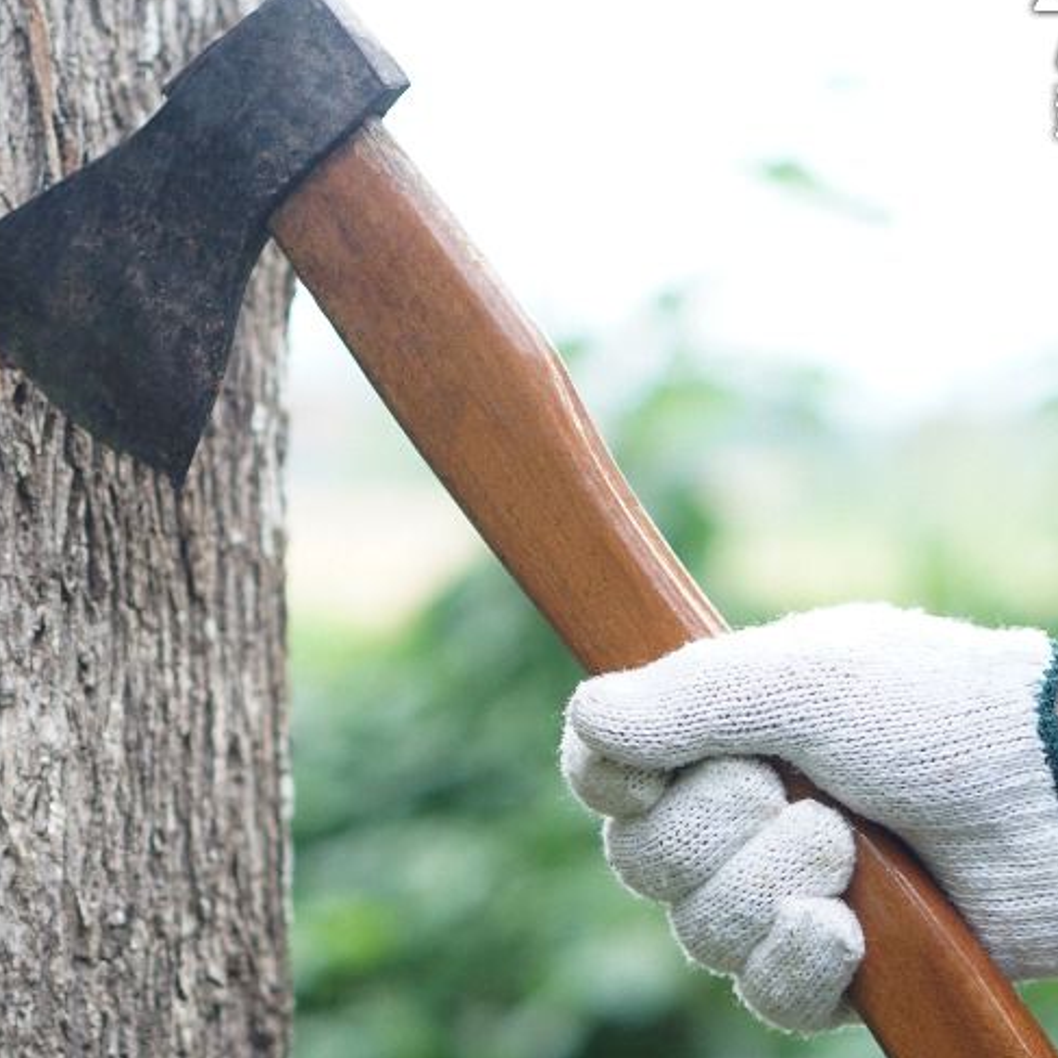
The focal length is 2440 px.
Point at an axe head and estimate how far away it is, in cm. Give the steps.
Pixel: (174, 222)
Opposite edges: (51, 396), (342, 5)
Size in pixels = √((342 - 51)² + (396 - 5)²) = 487 px
Physical size ≈ 12.1 cm
Depth = focal length × physical size / size in pixels = 2440 × 12.1 / 487 = 60.6 cm
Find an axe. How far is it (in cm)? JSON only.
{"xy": [529, 500], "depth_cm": 62.2}
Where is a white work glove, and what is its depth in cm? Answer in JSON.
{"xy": [878, 761], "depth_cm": 60.7}
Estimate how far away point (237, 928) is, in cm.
66.5
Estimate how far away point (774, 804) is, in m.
0.620
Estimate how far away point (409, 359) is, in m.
0.625
